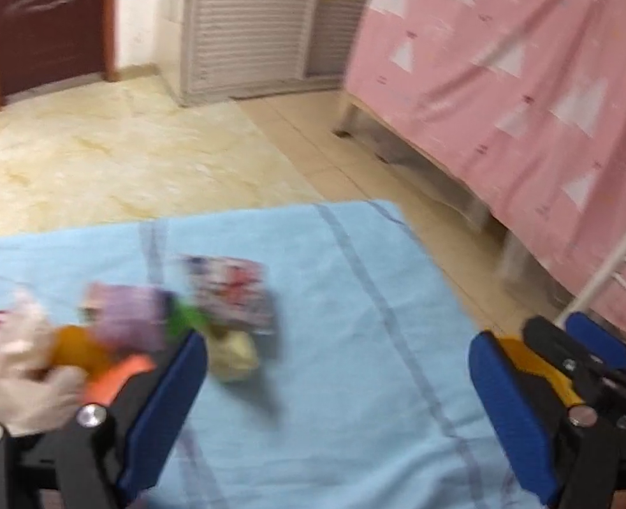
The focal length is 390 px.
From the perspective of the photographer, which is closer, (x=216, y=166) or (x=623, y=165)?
(x=623, y=165)

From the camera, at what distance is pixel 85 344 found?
0.215 metres

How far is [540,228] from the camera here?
122.2cm

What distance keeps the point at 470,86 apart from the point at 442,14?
344 mm

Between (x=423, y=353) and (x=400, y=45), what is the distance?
1.600m

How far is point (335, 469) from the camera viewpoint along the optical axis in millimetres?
215

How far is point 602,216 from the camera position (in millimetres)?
1051

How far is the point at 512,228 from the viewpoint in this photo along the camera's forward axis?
1314 millimetres

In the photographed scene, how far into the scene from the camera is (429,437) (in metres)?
0.236

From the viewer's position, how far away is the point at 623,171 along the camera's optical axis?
97.8 centimetres

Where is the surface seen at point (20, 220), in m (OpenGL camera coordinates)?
(-1.176, 0.121, -1.251)

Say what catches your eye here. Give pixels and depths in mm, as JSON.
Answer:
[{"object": "light blue cloth", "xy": [331, 409], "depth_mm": 244}, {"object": "pink curtain", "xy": [586, 59], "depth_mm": 983}]

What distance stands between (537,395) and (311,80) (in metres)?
2.548

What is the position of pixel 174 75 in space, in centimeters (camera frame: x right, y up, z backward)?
(-80.1, 100.2, -197.0)

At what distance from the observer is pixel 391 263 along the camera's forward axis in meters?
0.347

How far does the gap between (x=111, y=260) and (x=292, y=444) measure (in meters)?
0.201

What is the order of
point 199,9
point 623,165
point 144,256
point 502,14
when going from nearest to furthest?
point 144,256 < point 623,165 < point 502,14 < point 199,9

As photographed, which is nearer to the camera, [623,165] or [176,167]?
[623,165]
